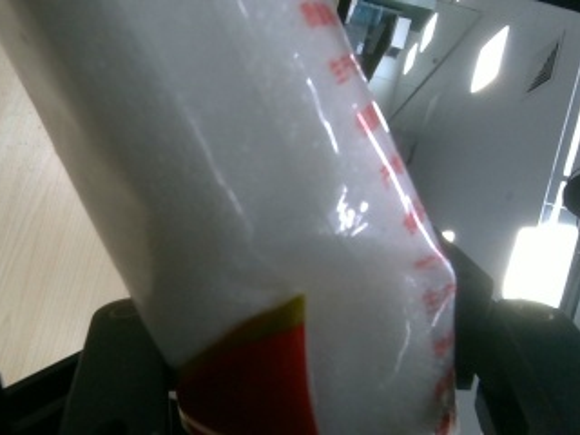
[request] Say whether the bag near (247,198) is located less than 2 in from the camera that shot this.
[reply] No.
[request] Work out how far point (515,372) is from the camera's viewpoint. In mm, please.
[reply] 63 mm.
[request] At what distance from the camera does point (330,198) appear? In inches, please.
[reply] 2.6 in.
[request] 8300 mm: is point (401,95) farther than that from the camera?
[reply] No.
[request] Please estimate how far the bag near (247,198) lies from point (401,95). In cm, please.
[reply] 412.4 cm.
